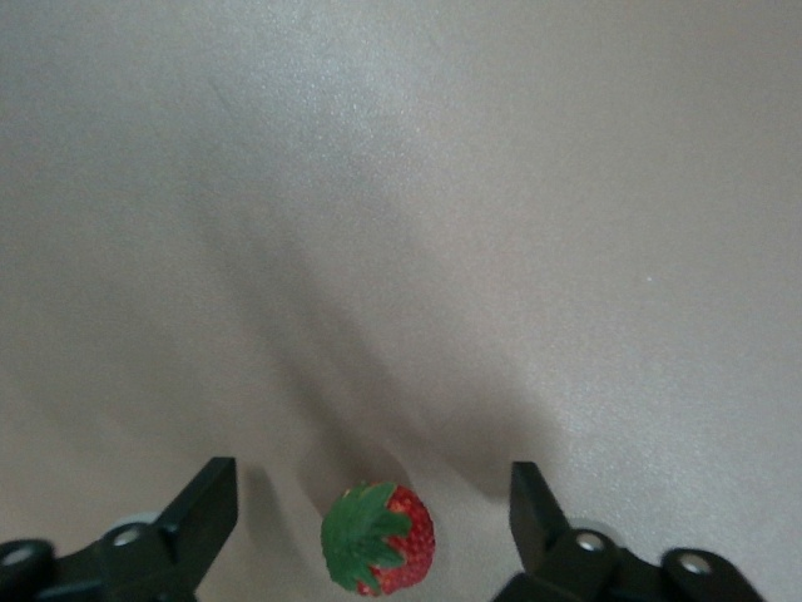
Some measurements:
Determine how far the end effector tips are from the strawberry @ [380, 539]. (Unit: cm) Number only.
3.2

